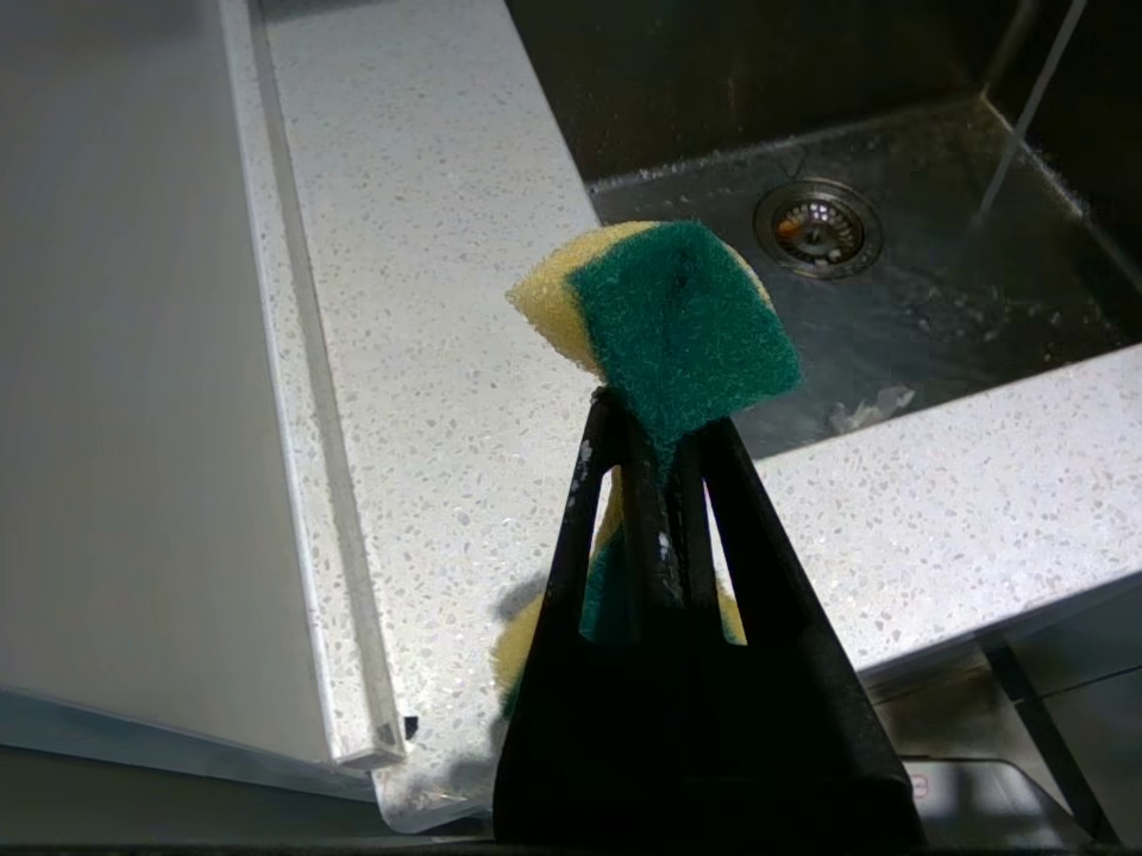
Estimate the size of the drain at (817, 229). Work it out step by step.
Physical size ≈ 11.6 cm
Opposite edges: (755, 229), (880, 229)
Apparent size = 880 - 755 = 125 px
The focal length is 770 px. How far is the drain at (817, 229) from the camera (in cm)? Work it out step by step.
Distance from the camera = focal length * physical size / apparent size = 770 * 11.6 / 125 = 71.5 cm
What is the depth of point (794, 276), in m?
0.687
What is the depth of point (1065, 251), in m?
0.697
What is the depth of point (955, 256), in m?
0.696
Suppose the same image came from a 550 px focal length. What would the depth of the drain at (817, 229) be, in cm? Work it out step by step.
Distance from the camera = focal length * physical size / apparent size = 550 * 11.6 / 125 = 51.0 cm
